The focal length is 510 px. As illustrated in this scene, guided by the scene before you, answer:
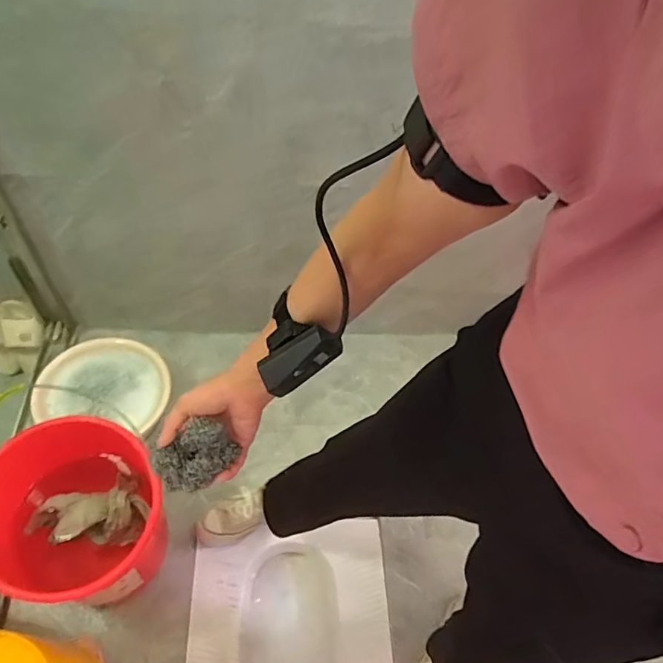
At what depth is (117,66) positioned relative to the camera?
954 mm

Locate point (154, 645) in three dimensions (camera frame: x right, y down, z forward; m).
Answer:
(-0.379, 0.671, 1.005)

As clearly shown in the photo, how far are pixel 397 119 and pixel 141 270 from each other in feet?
2.40

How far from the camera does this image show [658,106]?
0.507 ft

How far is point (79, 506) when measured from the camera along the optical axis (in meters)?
0.96

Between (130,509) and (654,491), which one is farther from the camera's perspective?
(130,509)

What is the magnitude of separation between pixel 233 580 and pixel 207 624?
0.340 ft

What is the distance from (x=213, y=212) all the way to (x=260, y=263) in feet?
0.60

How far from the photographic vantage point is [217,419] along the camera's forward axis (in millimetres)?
507

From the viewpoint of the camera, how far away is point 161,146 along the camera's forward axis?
1.06 metres

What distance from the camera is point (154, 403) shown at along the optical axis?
4.009 ft

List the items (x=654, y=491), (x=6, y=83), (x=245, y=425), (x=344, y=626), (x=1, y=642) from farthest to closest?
1. (x=344, y=626)
2. (x=6, y=83)
3. (x=1, y=642)
4. (x=245, y=425)
5. (x=654, y=491)

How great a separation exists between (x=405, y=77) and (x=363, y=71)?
77 mm

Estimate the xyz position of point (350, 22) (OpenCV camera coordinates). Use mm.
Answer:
(28, -480, 884)

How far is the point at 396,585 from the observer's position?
108.5cm

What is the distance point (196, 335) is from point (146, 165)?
0.55 meters

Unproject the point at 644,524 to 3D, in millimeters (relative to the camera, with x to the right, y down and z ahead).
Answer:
(147, 92, 234)

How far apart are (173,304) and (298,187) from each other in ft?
1.69

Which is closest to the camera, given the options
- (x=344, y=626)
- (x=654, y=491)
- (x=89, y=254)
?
(x=654, y=491)

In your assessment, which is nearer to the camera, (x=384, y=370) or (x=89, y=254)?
(x=89, y=254)

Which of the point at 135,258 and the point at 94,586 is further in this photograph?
the point at 135,258

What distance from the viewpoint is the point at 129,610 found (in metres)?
1.02

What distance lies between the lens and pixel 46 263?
4.181ft
